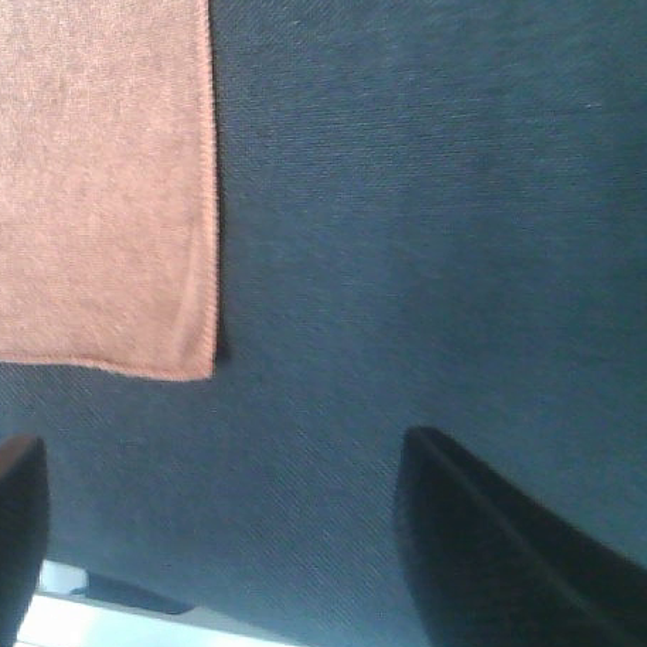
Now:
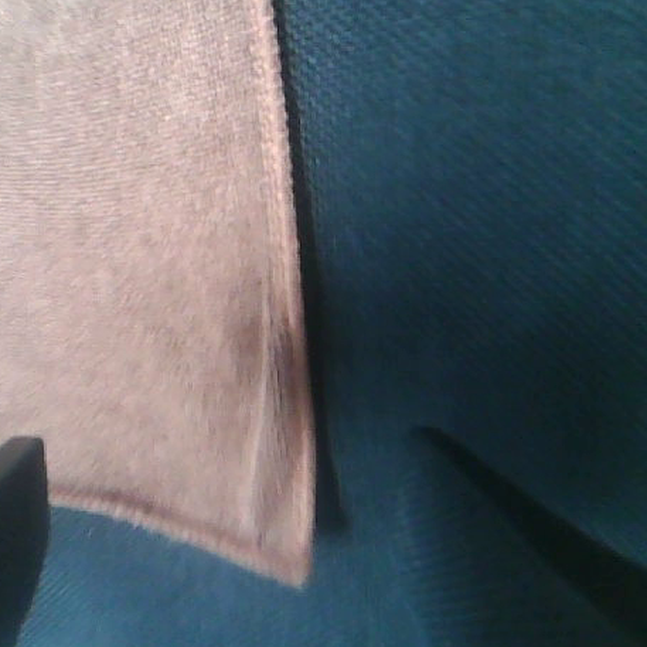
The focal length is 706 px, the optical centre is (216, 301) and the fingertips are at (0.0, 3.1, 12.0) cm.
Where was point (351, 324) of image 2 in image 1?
[243, 240]
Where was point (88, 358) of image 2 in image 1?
[75, 272]
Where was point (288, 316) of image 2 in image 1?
[208, 237]
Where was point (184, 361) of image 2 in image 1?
[141, 270]
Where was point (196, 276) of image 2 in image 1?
[155, 218]
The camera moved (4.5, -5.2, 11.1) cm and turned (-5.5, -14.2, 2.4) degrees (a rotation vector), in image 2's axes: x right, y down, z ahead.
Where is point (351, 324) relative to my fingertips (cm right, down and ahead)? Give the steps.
Match in image 1: (243, 240)
Lens distortion: small
Without the rotation = (243, 240) rotated by (5.5, 14.2, -2.4) degrees = (421, 162)
Parallax in y = 162 - 324 = -162 px
Pixels from centre = 162 - 301 = -139 px
Depth = (focal length * move down - pixels from centre * move ahead) / parallax = (706 * (-5.2) - (-139) * 11.1) / (-162) = (-3671.2 - (-1542.9)) / (-162) = -2128.3 / (-162) = 13.1 cm
Right of the camera = (x - centre x) * depth / focal length = (351 - 216) * 13.1 / 706 = 2.5 cm
Down from the camera = (y - centre y) * depth / focal length = (324 - 301) * 13.1 / 706 = 0.4 cm
Offset = (right, down, depth) - fingertips = (2.5, 0.4, 13.1) - (0.0, 3.1, 12.0) = (2.5, -2.7, 1.1) cm
Would closing now pinch that exact spot? no
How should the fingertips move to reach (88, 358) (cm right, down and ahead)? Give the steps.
Match in image 1: (75, 272)
Lens distortion: small
Without the rotation = (75, 272) rotated by (5.5, 14.2, -2.4) degrees = (249, 207)
Parallax in x = 249 - 88 = 161 px
Pixels from centre = 249 - 216 = 33 px
Depth = (focal length * move right - pixels from centre * move ahead) / parallax = (706 * 4.5 - 33 * 11.1) / 161 = (3177 - 366.3) / 161 = 2810.7 / 161 = 17.5 cm
Right of the camera = (x - centre x) * depth / focal length = (88 - 216) * 17.5 / 706 = -3.2 cm
Down from the camera = (y - centre y) * depth / focal length = (358 - 301) * 17.5 / 706 = 1.4 cm
Offset = (right, down, depth) - fingertips = (-3.2, 1.4, 17.5) - (0.0, 3.1, 12.0) = (-3.2, -1.7, 5.5) cm
Would closing now pinch that exact spot? no
